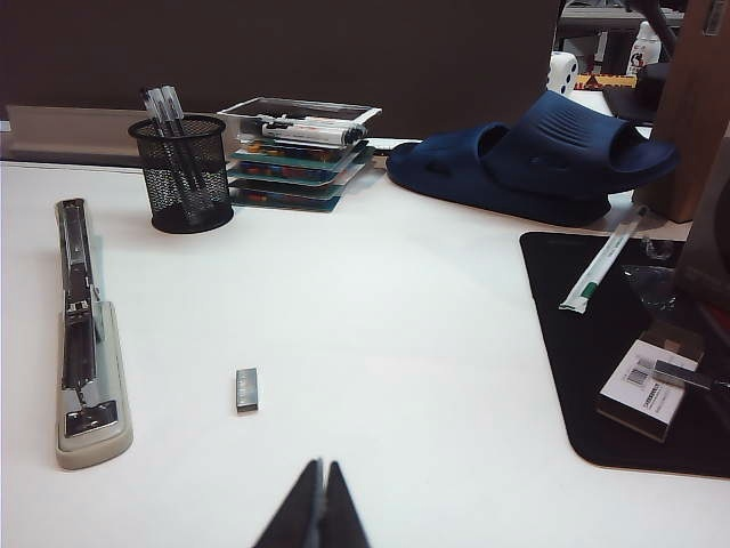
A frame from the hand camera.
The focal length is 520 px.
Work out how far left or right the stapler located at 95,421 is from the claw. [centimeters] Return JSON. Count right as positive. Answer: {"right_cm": -14.9}
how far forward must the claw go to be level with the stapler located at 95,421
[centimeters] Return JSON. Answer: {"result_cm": 14.0}
